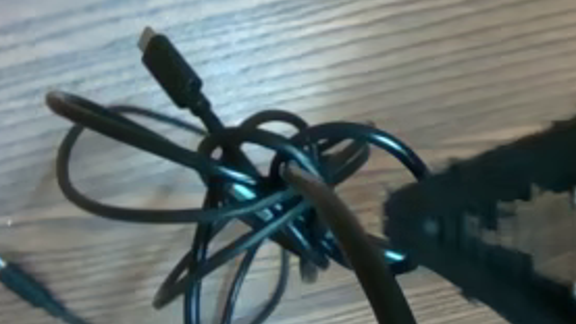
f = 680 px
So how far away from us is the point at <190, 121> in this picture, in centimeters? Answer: ~38.1 centimeters
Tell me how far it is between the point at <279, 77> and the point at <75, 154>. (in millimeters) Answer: ~112 millimeters
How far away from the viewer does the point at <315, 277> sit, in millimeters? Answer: ~390 millimeters
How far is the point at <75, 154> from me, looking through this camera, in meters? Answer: ~0.368 meters
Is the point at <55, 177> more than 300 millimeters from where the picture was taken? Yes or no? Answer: Yes
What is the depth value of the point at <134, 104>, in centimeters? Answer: ~37.6 centimeters
